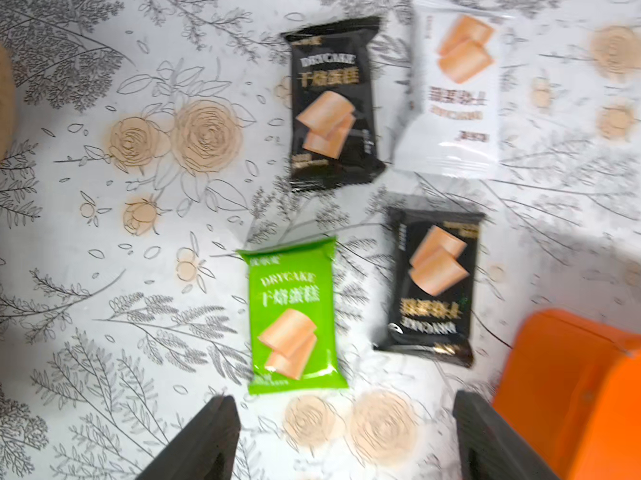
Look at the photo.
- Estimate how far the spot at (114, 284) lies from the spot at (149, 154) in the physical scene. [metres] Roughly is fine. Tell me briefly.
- Estimated: 0.07 meters.
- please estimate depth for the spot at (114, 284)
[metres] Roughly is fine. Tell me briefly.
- The camera is 0.19 meters from the spot at (114, 284).
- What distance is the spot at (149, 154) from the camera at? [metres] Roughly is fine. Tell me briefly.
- 0.19 meters from the camera.
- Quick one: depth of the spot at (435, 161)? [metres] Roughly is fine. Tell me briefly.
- 0.17 meters from the camera.
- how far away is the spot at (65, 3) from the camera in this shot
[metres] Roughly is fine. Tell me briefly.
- 0.19 meters, roughly.
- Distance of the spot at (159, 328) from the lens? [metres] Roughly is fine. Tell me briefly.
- Its depth is about 0.19 meters.
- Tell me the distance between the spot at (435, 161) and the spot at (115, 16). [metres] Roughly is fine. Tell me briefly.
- approx 0.20 meters
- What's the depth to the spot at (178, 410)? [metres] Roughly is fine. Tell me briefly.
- 0.19 meters.
